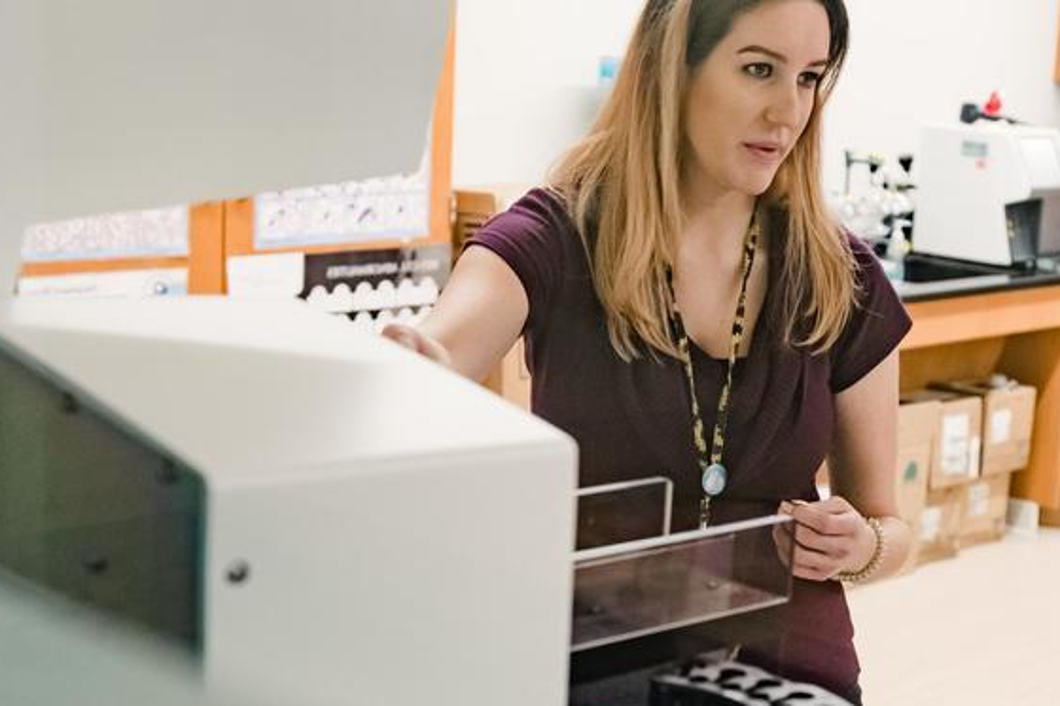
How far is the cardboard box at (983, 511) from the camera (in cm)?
287.9
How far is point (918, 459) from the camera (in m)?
2.752
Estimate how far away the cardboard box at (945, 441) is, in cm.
284.6
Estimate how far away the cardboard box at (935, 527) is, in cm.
267.8
